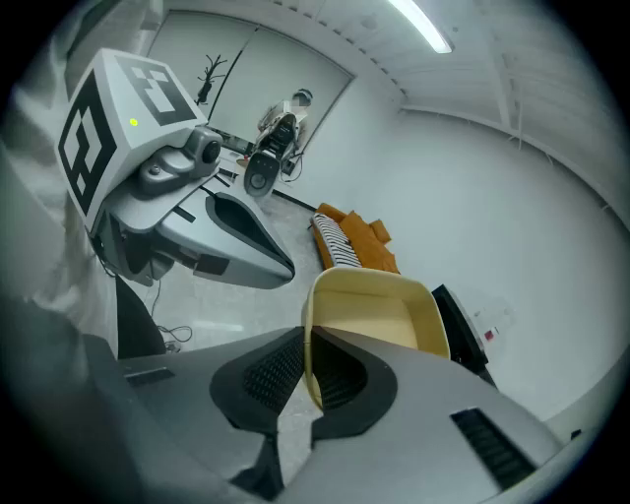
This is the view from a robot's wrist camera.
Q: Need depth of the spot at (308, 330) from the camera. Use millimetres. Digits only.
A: 103
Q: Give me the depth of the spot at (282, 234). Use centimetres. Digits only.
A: 200.9
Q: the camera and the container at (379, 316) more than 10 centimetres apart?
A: yep
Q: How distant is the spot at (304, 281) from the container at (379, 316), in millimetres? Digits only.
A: 1531
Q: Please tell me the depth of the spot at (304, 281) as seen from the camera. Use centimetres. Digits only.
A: 165.0
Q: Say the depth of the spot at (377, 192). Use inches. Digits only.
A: 86.4
